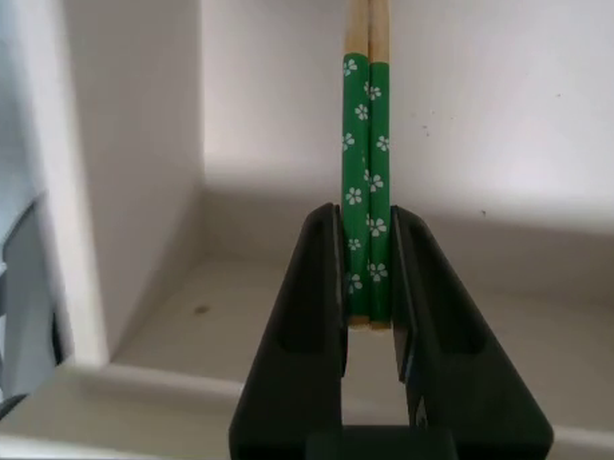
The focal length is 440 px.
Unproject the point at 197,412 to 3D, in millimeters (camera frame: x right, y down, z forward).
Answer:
(-49, 83, 200)

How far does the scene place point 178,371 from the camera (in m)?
0.223

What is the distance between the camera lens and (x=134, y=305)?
0.821ft

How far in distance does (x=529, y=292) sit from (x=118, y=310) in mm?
272

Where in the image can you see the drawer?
(521, 127)

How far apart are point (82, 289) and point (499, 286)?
272 mm

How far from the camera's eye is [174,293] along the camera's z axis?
29.1 centimetres

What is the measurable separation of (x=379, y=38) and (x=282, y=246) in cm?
21.8

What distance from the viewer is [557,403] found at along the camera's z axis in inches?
8.18

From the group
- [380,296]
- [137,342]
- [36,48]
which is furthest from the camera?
[137,342]

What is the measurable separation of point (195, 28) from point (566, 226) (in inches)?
11.26

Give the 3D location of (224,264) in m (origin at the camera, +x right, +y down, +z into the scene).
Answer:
(-0.061, 0.026, 0.331)

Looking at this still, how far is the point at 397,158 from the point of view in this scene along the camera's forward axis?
30.8cm

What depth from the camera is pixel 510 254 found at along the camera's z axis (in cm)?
31.2

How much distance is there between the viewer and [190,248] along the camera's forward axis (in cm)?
32.0

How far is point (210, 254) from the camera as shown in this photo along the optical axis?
13.64 inches

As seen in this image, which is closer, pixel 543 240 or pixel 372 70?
pixel 372 70

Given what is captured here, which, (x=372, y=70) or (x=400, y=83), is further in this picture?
(x=400, y=83)
